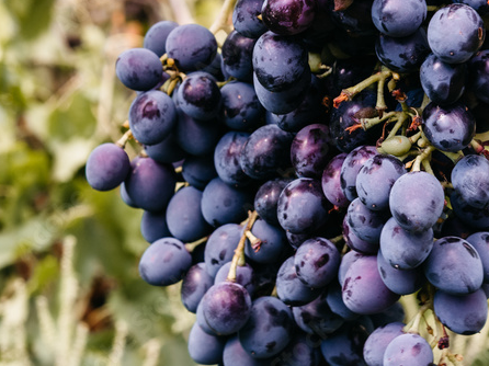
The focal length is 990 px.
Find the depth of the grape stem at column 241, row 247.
It's about 11.4 in away.
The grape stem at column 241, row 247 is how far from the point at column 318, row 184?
Somewhere around 1.2 in.
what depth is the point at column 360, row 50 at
The depth is 10.8 in.
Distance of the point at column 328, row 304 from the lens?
11.1 in or so.
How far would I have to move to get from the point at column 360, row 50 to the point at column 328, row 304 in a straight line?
Best guess: 2.8 in.
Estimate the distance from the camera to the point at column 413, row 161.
The camera is 10.2 in from the point at column 413, row 161.
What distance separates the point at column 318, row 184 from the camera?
Its depth is about 10.9 in.
